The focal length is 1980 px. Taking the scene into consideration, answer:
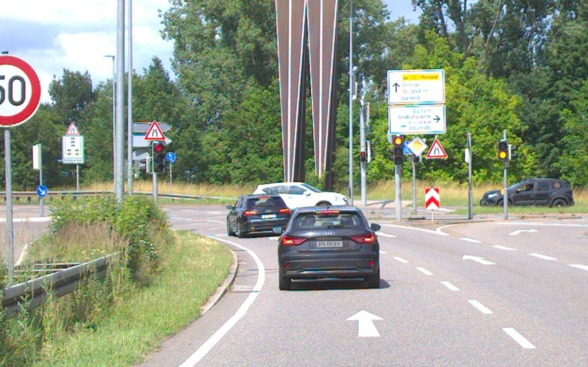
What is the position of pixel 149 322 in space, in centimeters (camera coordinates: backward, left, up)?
(-2326, 168, -161)

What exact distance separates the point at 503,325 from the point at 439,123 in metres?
53.8

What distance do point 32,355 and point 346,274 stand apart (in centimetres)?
1581

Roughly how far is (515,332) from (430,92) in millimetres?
54988

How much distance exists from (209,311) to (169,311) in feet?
2.11

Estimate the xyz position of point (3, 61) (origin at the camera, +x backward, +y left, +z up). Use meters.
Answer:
(-20.67, 2.99, 1.25)

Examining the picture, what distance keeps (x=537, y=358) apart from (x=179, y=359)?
347 centimetres

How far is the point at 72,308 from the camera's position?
2022cm

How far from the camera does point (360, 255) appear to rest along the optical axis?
32.5 metres

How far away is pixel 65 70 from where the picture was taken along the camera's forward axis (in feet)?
67.3

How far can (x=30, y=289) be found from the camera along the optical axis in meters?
18.9

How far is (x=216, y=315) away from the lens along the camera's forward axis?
2602 cm

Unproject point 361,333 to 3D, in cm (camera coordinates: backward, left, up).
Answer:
(-2275, -77, -171)

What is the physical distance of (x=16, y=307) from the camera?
16970mm

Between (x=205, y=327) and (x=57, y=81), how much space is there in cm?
453

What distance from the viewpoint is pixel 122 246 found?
1121 inches

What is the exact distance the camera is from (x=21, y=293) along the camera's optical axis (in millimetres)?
17224

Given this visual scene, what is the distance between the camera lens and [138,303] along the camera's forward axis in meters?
26.3
